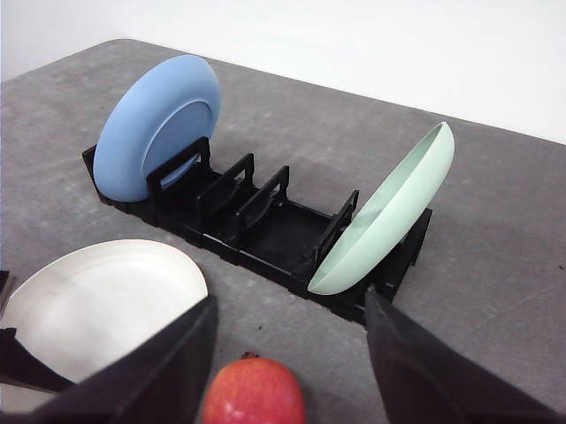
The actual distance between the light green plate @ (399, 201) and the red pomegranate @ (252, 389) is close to 17 centimeters.
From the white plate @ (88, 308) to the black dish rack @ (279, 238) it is 22 centimeters.
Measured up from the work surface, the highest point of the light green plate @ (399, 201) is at 19 centimeters.
